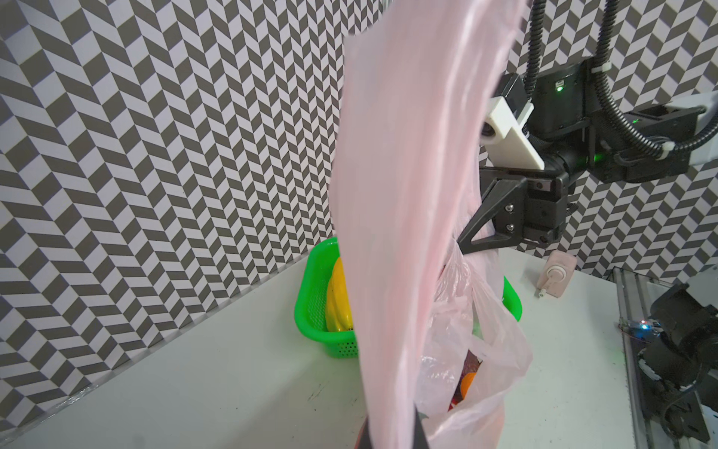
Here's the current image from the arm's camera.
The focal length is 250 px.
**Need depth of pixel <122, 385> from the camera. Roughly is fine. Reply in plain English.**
The camera is separated from pixel <122, 385> by 16 inches.

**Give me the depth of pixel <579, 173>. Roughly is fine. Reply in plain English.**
The distance from the camera to pixel <579, 173> is 11 inches.

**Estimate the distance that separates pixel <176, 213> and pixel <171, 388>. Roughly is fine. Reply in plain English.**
The direct distance between pixel <176, 213> and pixel <171, 388> works out to 11 inches.

